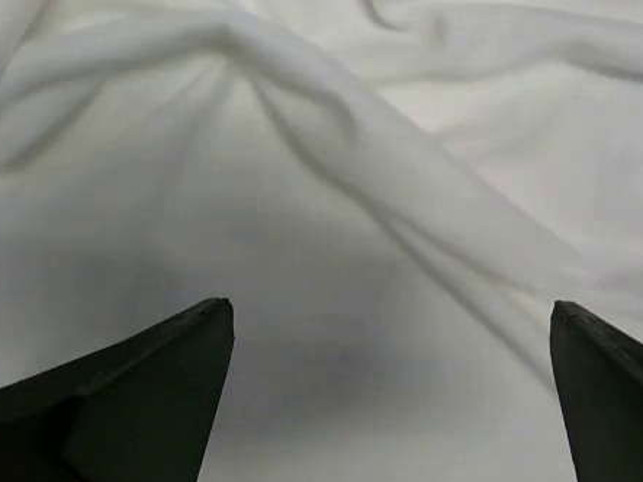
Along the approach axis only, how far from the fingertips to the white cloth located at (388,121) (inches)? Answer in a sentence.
In the gripper's forward direction, the gap from the tips to the white cloth located at (388,121) measures 3.5 inches.
